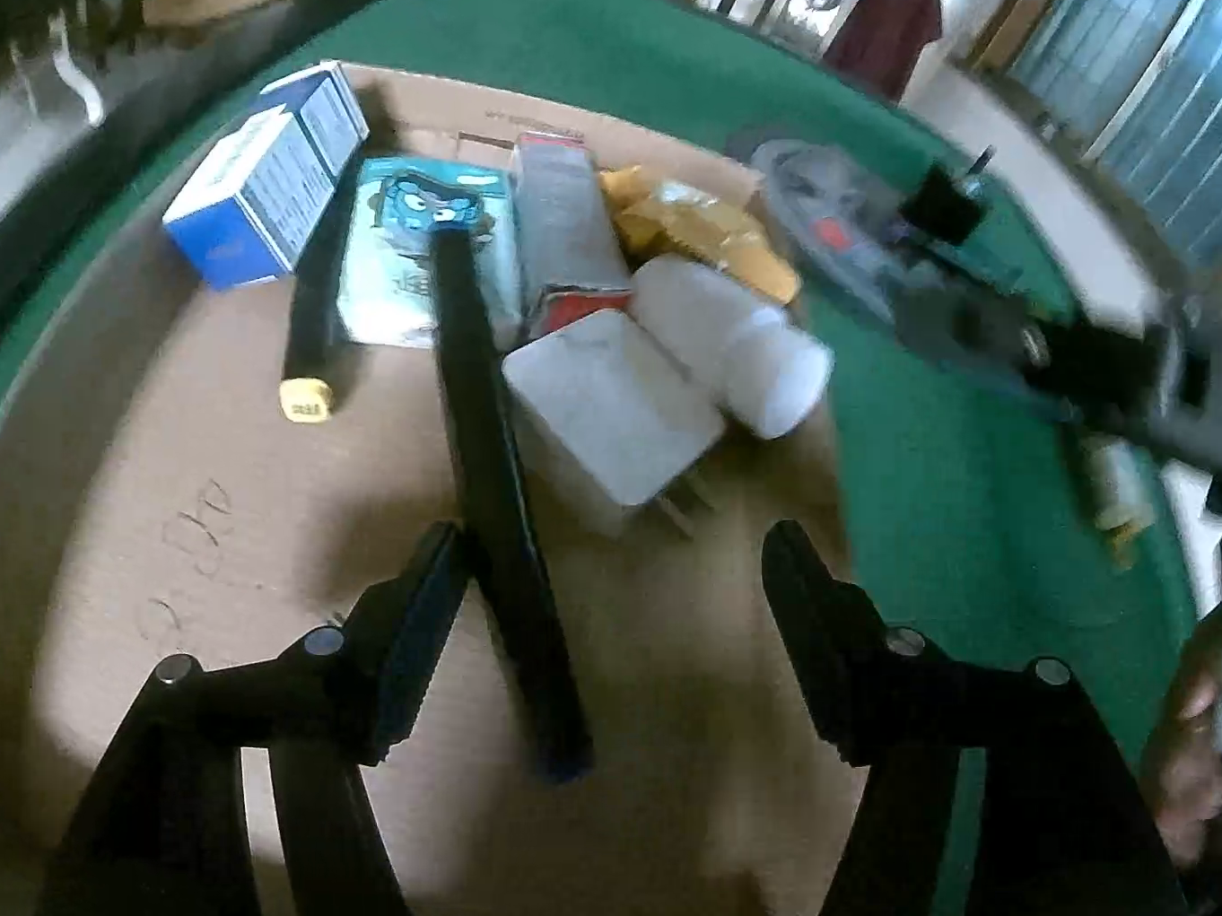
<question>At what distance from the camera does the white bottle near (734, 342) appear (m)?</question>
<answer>0.157 metres</answer>
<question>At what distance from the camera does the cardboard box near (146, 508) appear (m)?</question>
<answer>0.104 metres</answer>
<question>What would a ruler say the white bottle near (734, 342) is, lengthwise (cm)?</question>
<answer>6.9 centimetres</answer>
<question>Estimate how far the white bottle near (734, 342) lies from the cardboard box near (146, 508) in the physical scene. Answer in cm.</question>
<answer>17.1 centimetres</answer>
